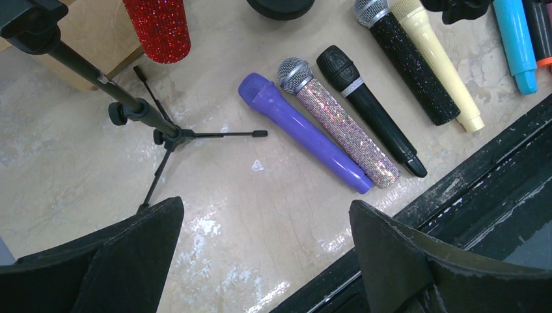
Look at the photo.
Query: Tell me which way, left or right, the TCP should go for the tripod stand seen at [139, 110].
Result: The tripod stand seen at [139, 110]? left.
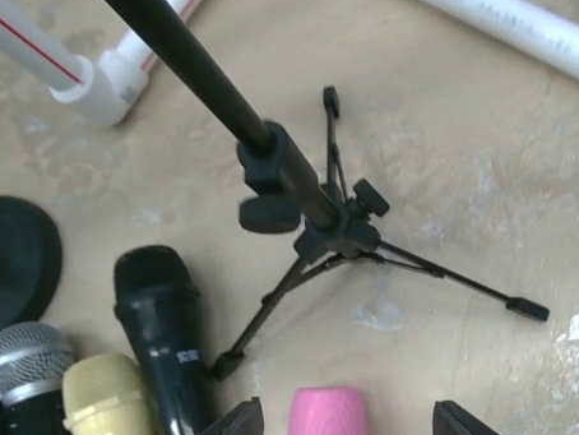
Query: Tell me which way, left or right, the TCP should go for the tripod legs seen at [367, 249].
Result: The tripod legs seen at [367, 249]? right.
